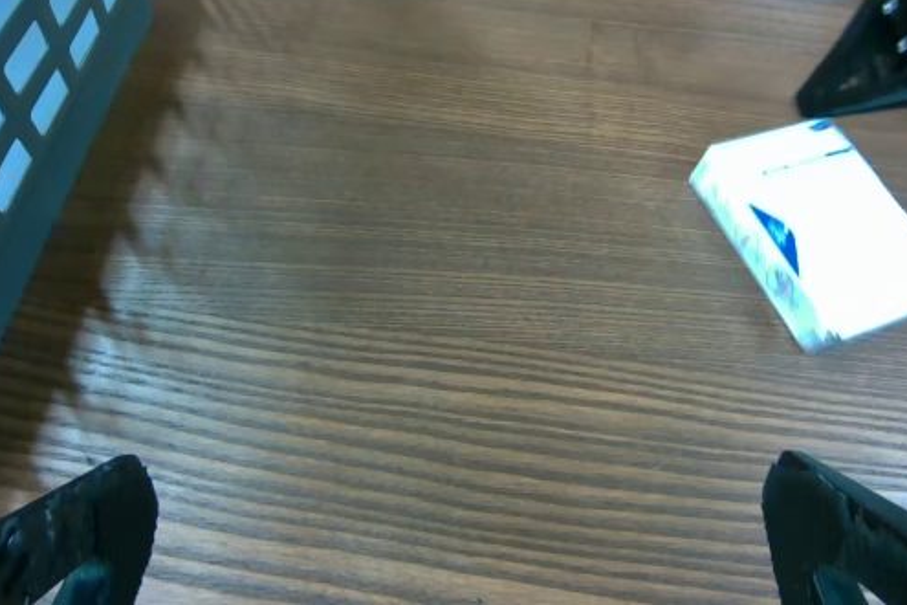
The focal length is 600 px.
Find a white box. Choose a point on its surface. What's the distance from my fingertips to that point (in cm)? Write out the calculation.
Where the fingertips would meet: pixel (458, 487), depth ≈ 9.5 cm
White box: pixel (847, 264), depth ≈ 26.9 cm
Forward = object depth - fingertip depth = 26.9 - 9.5 = 17.4 cm
Right of the fingertips ≈ 17.6 cm
Down from the fingertips ≈ -3.9 cm
Straight-line distance = √(forward² + right² + down²) = √(17.4² + 17.6² + (-3.9)²) = 25.1 cm
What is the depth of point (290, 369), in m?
0.245
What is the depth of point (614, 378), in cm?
25.8
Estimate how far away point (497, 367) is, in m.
0.255
